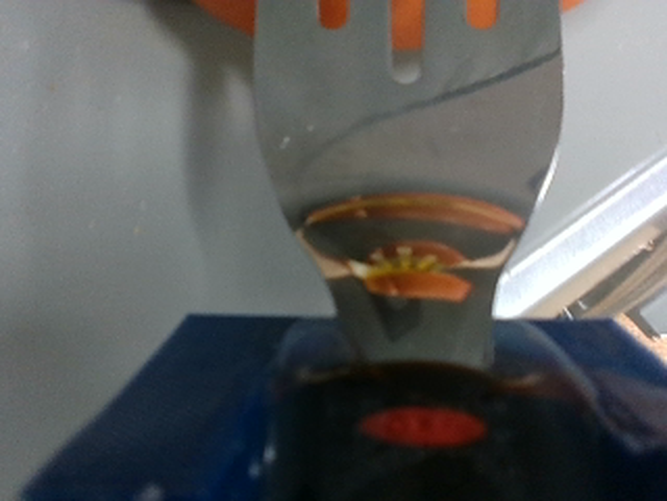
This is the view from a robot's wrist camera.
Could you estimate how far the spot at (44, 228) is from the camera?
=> Approximately 4.8 in
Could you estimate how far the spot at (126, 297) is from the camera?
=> Approximately 4.7 in
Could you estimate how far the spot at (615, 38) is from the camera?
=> Approximately 6.0 in
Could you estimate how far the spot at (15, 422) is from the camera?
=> Approximately 4.5 in
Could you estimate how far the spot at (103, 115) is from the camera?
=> Approximately 5.0 in
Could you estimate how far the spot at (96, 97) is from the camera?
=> Approximately 5.0 in
